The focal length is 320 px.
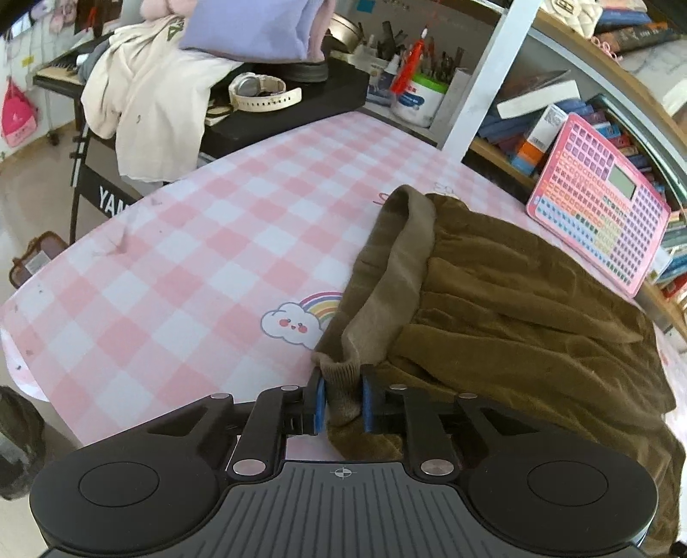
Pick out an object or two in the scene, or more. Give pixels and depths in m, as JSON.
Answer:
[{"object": "lighter ribbed waistband", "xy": [385, 301], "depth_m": 0.204}]

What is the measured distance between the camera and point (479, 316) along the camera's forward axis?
22.2cm

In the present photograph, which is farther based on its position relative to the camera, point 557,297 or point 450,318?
point 557,297

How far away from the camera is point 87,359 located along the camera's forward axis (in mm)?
135

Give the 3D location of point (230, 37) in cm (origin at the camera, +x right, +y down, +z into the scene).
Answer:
(-14.8, -33.5, 29.5)

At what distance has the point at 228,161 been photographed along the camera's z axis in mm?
290

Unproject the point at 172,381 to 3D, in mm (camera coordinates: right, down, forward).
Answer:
(-91, 45, 149)

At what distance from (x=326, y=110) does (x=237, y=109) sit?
14.5 centimetres

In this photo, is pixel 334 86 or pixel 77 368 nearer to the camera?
pixel 77 368

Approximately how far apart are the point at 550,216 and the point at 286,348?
482 millimetres

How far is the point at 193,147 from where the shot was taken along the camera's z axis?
311 millimetres

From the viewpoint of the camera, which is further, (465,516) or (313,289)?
(313,289)

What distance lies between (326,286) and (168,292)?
10.8 centimetres

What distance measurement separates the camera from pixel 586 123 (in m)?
0.372

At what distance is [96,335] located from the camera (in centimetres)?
14.6

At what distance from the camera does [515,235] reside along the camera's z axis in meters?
0.296

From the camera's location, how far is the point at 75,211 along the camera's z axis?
2.673 feet

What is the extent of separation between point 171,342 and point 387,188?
0.904 feet
